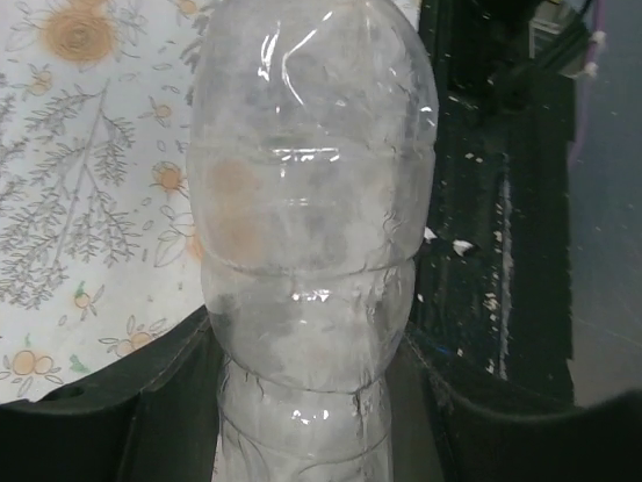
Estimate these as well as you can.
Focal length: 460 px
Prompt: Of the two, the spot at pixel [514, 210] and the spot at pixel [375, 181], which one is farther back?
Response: the spot at pixel [514, 210]

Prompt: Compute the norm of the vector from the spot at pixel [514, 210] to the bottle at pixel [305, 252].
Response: 29.3 cm

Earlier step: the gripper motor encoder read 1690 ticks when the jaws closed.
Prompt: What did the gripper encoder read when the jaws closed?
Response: The gripper encoder read 1690 ticks when the jaws closed.

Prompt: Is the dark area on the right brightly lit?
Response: No, it's dim and shadowy.

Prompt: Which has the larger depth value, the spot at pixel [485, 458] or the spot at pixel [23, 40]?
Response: the spot at pixel [23, 40]

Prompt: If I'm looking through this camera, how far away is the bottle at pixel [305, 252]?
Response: 9.4 cm

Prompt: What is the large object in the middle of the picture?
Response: A clear plastic bottle.

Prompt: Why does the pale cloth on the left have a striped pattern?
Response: It isn't striped; it has flowers and leafy sprigs.

